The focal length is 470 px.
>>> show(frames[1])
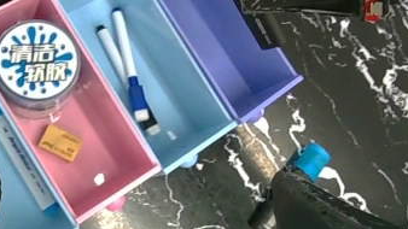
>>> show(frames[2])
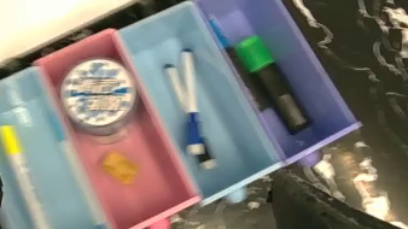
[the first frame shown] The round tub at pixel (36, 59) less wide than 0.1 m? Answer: yes
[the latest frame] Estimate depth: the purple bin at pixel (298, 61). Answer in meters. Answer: 0.437 m or so.
